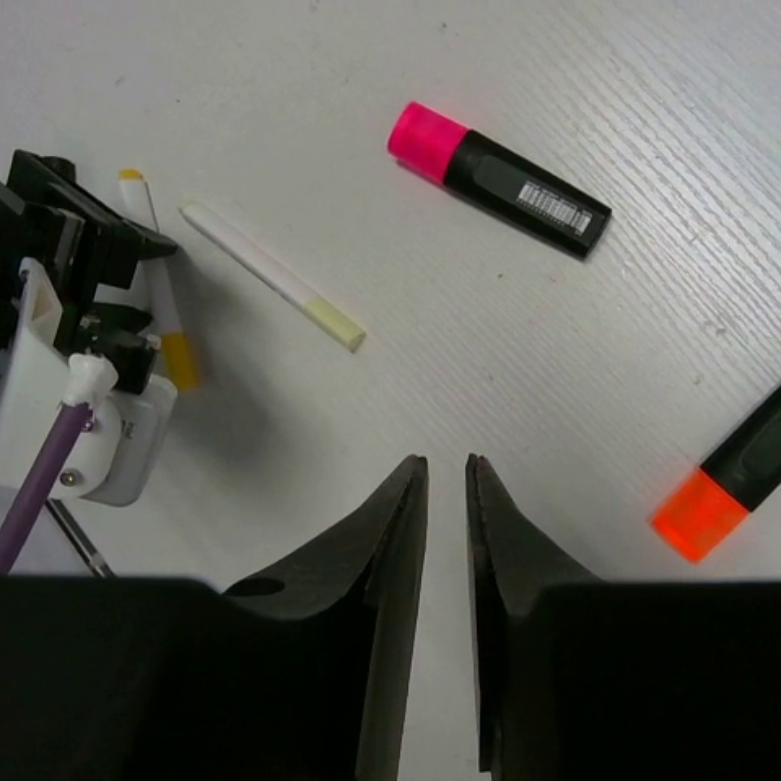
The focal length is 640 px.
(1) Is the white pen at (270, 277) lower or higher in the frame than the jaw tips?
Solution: higher
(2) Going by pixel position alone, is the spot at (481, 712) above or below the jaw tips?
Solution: below
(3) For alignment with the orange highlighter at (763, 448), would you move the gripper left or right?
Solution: right
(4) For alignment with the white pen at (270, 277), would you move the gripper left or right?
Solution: left
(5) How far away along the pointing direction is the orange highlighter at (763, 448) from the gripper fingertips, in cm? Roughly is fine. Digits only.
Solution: 7
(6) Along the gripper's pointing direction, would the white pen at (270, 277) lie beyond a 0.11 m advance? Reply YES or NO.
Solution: YES
